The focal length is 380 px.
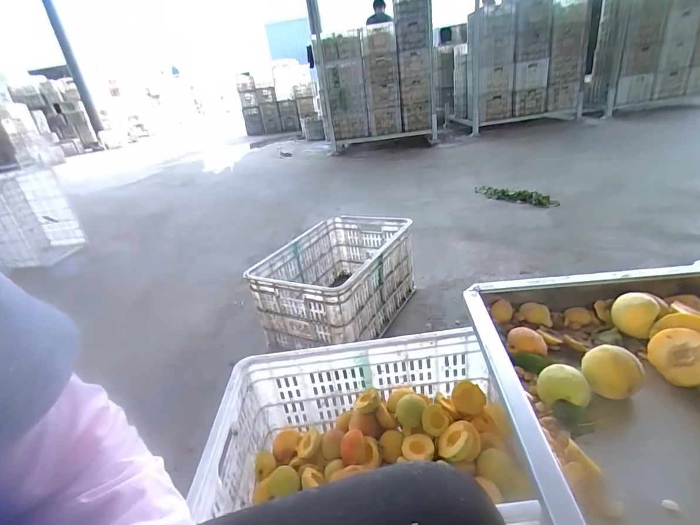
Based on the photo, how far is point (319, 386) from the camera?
81.7 cm

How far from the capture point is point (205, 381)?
4.272ft

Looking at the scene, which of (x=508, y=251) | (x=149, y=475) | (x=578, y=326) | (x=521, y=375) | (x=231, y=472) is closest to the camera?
(x=149, y=475)

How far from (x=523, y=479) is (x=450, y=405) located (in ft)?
0.579

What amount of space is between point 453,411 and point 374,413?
0.523 feet

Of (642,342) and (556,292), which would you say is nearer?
(642,342)

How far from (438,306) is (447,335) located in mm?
604

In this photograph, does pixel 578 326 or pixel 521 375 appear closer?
pixel 521 375

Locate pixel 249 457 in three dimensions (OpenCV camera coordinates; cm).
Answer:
(-19.5, 38.0, 73.9)

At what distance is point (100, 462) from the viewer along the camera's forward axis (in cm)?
25.1

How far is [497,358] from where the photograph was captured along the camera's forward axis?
16.31 inches

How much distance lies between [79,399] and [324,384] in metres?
0.599

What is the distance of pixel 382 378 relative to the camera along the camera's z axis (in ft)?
2.663

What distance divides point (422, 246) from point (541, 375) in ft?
4.602

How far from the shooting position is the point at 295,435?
0.834m

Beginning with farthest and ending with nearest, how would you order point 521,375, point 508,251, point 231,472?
point 508,251 → point 231,472 → point 521,375

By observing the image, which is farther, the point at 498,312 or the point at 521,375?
the point at 498,312

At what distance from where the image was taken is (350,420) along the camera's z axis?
78.6 cm

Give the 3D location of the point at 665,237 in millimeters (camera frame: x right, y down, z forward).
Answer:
(1418, -112, 1702)

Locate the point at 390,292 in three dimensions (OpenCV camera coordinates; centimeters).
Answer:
(14.1, 10.4, 131.4)

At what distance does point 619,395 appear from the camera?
1.321 ft

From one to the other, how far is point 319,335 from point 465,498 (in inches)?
32.46

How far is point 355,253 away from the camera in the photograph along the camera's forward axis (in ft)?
5.196
